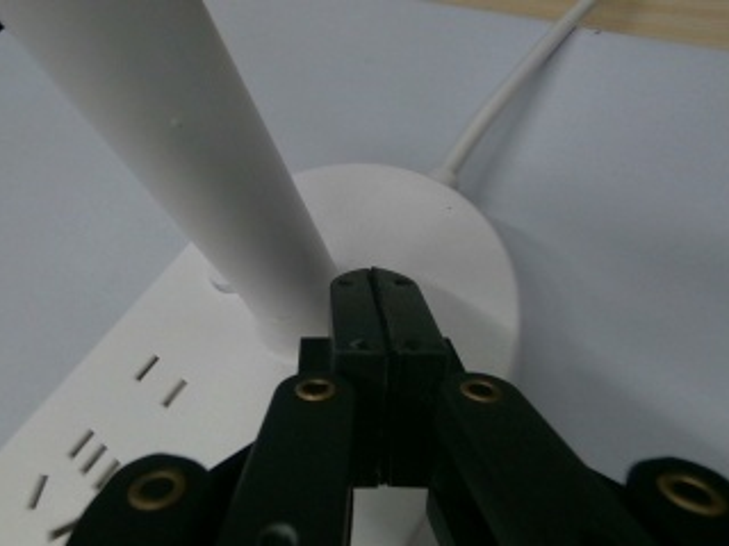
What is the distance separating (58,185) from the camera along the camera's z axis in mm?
235

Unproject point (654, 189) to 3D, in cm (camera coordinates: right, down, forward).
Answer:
(8.7, -2.5, 15.7)

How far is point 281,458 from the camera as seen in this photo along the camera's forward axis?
0.054 meters

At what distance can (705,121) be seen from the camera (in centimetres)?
16.5

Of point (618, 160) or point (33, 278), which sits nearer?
point (618, 160)

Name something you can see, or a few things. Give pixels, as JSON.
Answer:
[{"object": "white cord", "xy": [506, 92]}]

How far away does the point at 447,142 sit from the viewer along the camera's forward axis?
18.7cm

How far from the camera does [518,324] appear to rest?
0.371 feet

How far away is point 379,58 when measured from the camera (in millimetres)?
223

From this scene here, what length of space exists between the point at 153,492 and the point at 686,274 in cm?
14.3

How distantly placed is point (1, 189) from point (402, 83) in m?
0.217

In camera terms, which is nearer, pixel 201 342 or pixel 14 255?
pixel 201 342

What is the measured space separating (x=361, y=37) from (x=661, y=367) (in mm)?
187

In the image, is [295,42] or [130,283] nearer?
[130,283]

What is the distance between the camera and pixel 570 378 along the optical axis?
0.438 feet

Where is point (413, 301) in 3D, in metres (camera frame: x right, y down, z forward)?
(0.008, 0.005, 0.086)

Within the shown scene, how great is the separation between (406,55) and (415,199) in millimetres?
110

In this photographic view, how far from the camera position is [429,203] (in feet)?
0.447
